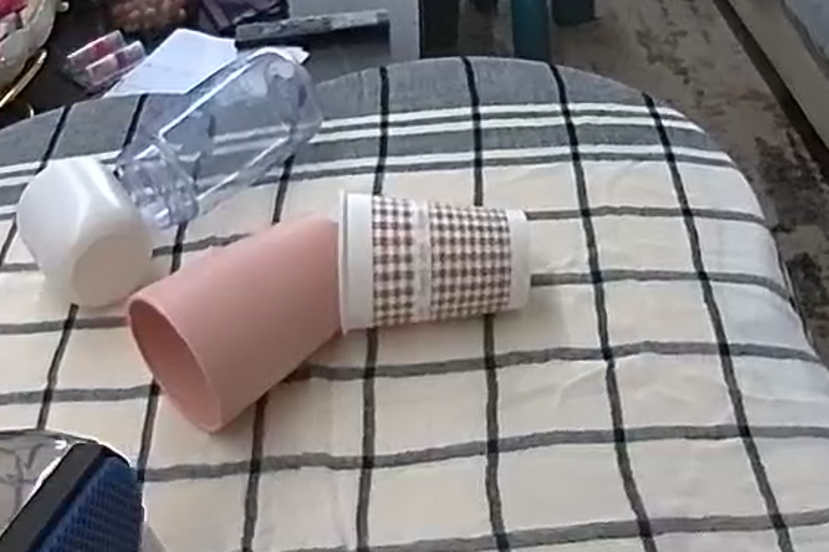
For the pink cup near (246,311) to come early in a sideways sweep across the picture, which side should the sweep start on, right or left?
Answer: Left.
To centre the pink cup in view, should the wrist camera pan left or right?
Answer: Left.
